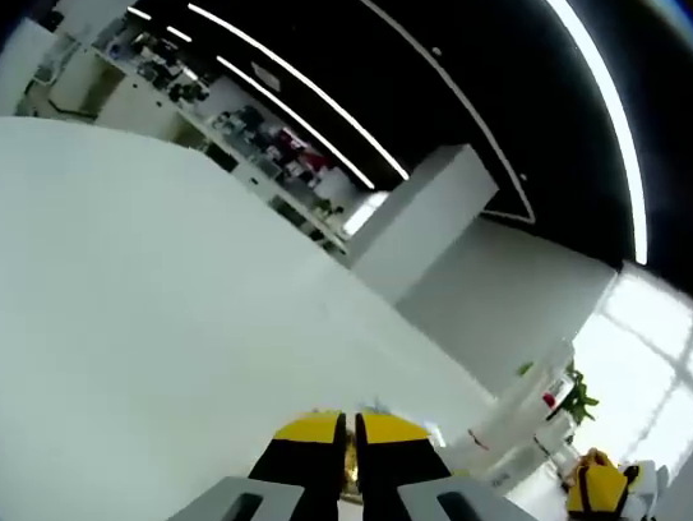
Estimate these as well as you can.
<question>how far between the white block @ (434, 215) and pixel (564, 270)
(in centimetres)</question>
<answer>approximately 158.0 centimetres</answer>
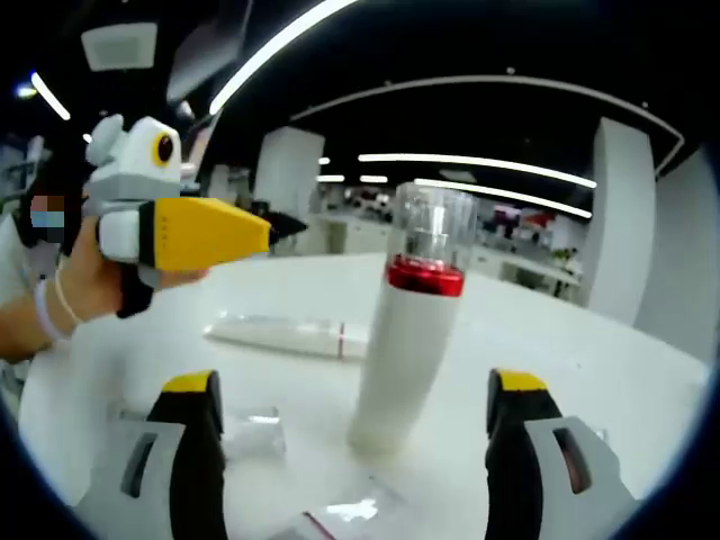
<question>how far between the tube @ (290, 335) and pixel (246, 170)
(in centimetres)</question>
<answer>approximately 505.7 centimetres</answer>
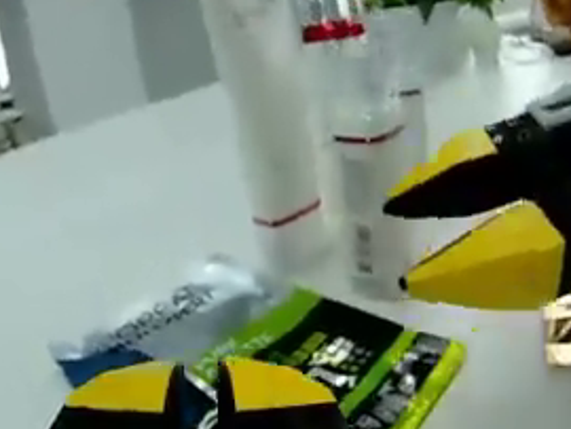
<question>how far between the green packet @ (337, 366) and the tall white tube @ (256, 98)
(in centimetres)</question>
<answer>approximately 13.9 centimetres</answer>
